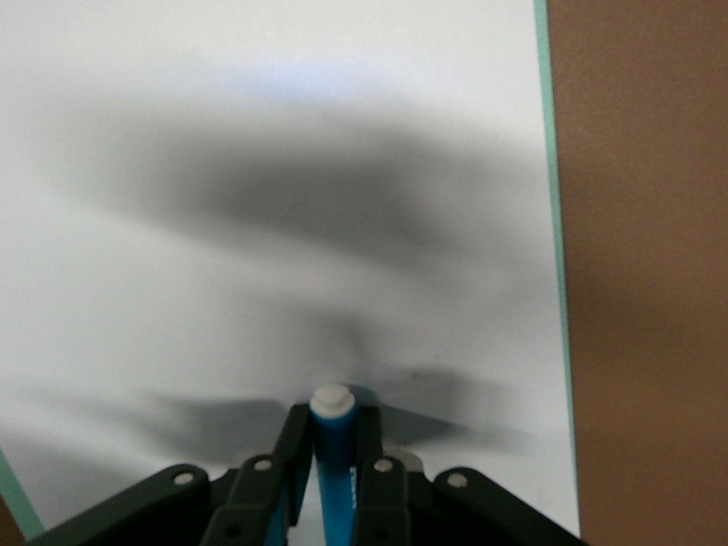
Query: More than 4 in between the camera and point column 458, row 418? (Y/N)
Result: Y
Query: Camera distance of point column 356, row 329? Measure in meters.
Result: Point column 356, row 329 has a depth from the camera of 0.15 m.
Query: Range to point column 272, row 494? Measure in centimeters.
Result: From the lens, point column 272, row 494 is about 11 cm away.
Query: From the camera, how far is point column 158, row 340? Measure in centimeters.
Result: From the lens, point column 158, row 340 is about 15 cm away.
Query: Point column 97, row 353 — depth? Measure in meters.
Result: Measured from the camera, point column 97, row 353 is 0.15 m away.
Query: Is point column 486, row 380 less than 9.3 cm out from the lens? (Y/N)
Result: N
